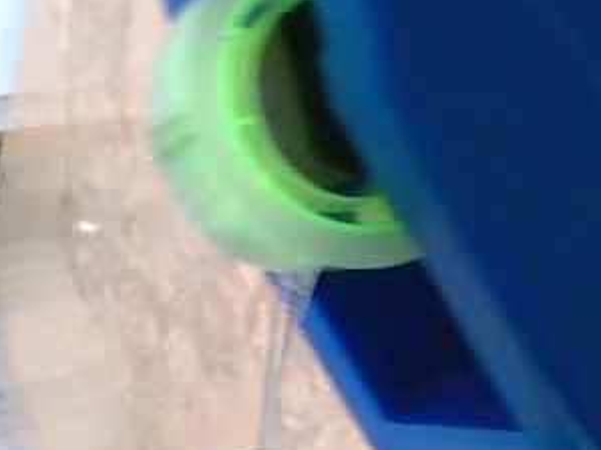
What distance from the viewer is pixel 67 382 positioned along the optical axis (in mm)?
572

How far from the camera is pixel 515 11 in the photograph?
3.58 inches

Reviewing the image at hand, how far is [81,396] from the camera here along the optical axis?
539 millimetres

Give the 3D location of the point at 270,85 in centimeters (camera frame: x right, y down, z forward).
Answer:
(-0.4, -1.7, 9.6)

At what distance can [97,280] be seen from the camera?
451 millimetres

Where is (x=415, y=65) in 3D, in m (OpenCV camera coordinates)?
(0.012, -0.017, 0.085)

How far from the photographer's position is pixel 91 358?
0.493m

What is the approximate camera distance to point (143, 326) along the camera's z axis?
391 millimetres

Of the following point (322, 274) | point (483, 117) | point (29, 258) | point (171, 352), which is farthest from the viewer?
point (29, 258)

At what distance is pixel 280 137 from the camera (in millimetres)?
96

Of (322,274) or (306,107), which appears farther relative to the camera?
(322,274)

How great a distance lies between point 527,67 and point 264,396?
212 millimetres

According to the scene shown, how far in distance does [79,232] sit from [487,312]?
40.3cm

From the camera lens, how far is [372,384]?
121 mm

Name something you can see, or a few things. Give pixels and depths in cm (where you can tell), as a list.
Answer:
- tape strip (280, 322)
- tape dispenser (571, 139): 9.1 cm

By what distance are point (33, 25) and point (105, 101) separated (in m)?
0.133

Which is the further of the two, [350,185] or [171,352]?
[171,352]
